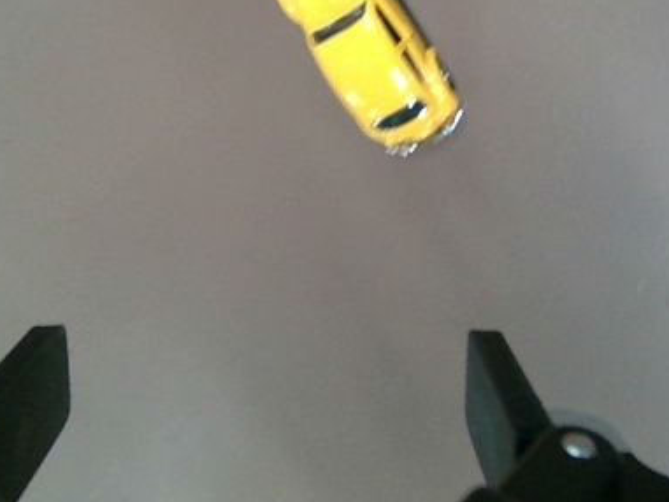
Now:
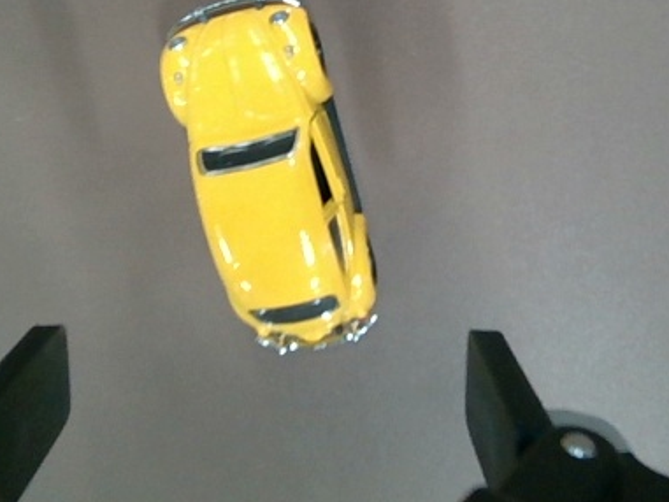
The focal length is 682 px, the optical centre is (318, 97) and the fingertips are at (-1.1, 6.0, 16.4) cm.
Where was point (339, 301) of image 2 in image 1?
[426, 103]
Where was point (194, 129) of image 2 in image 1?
[304, 22]
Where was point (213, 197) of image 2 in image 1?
[326, 59]
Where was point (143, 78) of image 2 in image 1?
[268, 3]
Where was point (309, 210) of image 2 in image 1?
[386, 50]
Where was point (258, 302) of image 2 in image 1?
[374, 117]
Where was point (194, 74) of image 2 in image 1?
out of view
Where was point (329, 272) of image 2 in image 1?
[413, 88]
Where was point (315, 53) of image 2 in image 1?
out of view
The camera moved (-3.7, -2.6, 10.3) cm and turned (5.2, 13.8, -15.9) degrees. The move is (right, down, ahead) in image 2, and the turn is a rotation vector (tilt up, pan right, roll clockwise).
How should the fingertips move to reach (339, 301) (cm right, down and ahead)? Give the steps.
Same point in image 1: (426, 103)
Lens distortion: small
Without the rotation = (426, 103) rotated by (-5.2, -13.8, 15.9) degrees = (248, 171)
Shift in y = 171 − 301 = -130 px
Pixels from centre = 171 − 97 = 74 px
Depth = (focal length × move down − pixels from centre × move ahead) / shift = (682 × (-2.6) − 74 × 10.3) / (-130) = (-1773.2 − 762.2) / (-130) = -2535.4 / (-130) = 19.5 cm
Right of the camera = (x − centre x) × depth / focal length = (339 − 318) × 19.5 / 682 = 0.6 cm
Down from the camera = (y − centre y) × depth / focal length = (301 − 97) × 19.5 / 682 = 5.8 cm
From the fingertips = (right, down, depth) − fingertips = (0.6, 5.8, 19.5) − (-1.1, 6.0, 16.4) = (1.7, -0.2, 3.1) cm
If I closed now, would that point be between the fingertips? no
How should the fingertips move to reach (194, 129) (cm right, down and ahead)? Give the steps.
Same point in image 1: (304, 22)
Lens distortion: small
Without the rotation = (304, 22) rotated by (-5.2, -13.8, 15.9) degrees = (152, 58)
Shift in y = 58 − 129 = -71 px
Pixels from centre = 58 − 97 = -39 px
Depth = (focal length × move down − pixels from centre × move ahead) / shift = (682 × (-2.6) − (-39) × 10.3) / (-71) = (-1773.2 − (-401.7)) / (-71) = -1371.5 / (-71) = 19.3 cm
Right of the camera = (x − centre x) × depth / focal length = (194 − 318) × 19.3 / 682 = -3.5 cm
Down from the camera = (y − centre y) × depth / focal length = (129 − 97) × 19.3 / 682 = 0.9 cm
From the fingertips = (right, down, depth) − fingertips = (-3.5, 0.9, 19.3) − (-1.1, 6.0, 16.4) = (-2.4, -5.1, 2.9) cm
If I closed now, would that point be between the fingertips? no
